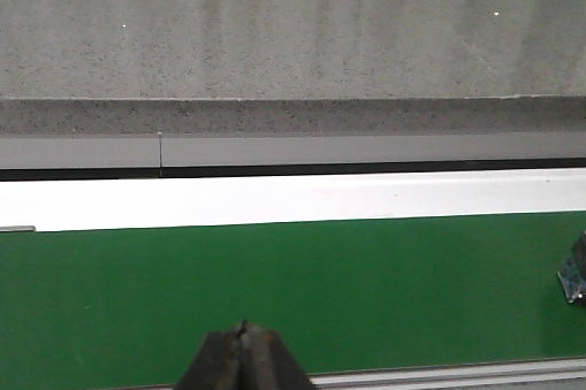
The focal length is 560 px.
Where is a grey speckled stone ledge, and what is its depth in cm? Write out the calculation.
Position in the image: (449, 115)
Endpoints: (238, 100), (238, 132)
Apparent span = 132 - 100 = 32 px
Physical span ≈ 3.4 cm
Depth = focal length · physical span / apparent span = 560 · 3.4 / 32 = 59.5 cm
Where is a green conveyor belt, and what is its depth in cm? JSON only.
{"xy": [14, 313], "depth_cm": 37.3}
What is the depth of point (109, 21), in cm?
68.7
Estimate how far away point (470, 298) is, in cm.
40.2
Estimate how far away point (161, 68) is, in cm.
60.0
